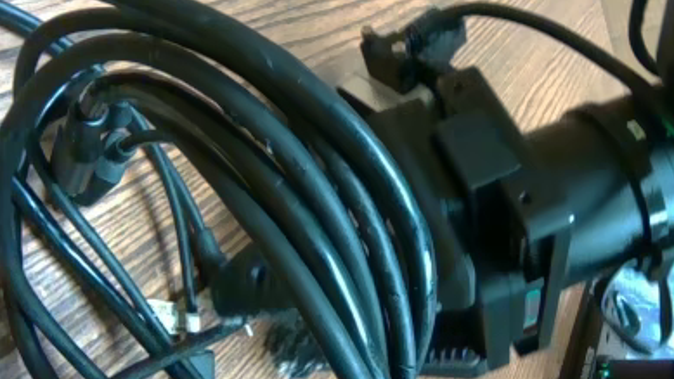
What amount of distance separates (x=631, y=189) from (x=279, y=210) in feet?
0.433

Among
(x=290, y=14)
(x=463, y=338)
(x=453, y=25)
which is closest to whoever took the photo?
(x=463, y=338)

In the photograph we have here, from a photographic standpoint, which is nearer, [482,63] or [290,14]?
[290,14]

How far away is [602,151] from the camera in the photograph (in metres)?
0.172

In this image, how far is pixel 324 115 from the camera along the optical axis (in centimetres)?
7.9

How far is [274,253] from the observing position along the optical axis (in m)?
0.079

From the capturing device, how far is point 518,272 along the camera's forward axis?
0.501 ft

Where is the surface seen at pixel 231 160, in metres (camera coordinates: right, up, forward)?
(-0.015, 0.004, 0.084)

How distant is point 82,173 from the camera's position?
0.151 metres

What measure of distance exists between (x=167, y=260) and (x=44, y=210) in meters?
0.044

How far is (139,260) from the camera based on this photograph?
185 millimetres

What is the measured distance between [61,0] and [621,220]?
0.602ft

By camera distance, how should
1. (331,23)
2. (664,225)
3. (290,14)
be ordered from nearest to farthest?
1. (664,225)
2. (290,14)
3. (331,23)

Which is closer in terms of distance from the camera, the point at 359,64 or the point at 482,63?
the point at 359,64

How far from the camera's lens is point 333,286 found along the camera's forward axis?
0.079 meters

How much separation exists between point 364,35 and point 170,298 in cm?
13.2

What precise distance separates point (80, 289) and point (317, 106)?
0.121 metres

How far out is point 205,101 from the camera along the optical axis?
8.7cm

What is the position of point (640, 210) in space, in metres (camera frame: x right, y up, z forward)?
(0.095, -0.006, 0.167)

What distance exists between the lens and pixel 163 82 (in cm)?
9.0

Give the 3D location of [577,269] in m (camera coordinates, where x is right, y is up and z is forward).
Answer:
(0.077, -0.025, 0.171)

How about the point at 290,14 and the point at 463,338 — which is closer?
the point at 463,338
